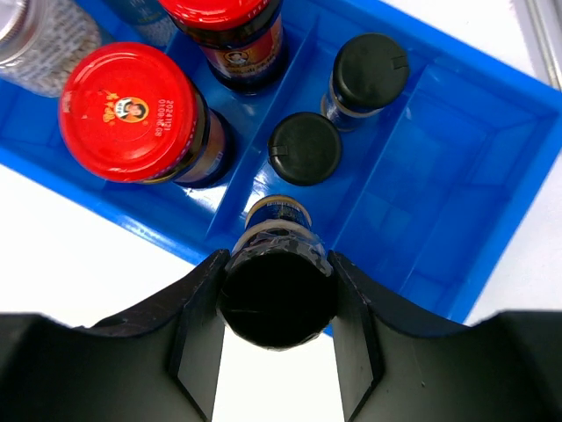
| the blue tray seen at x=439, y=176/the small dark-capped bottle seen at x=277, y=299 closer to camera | The small dark-capped bottle |
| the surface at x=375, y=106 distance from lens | 188 mm |
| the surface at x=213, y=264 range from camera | 125 mm |
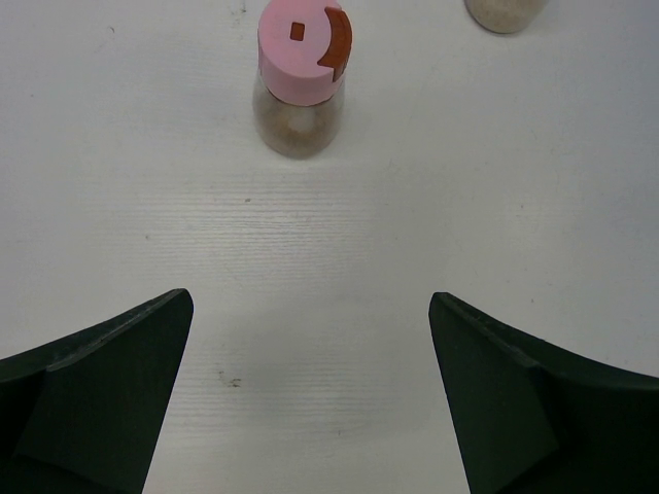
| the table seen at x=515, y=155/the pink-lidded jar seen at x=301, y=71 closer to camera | The pink-lidded jar |
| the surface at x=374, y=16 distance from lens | 309 mm |
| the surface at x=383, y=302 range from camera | 296 mm |
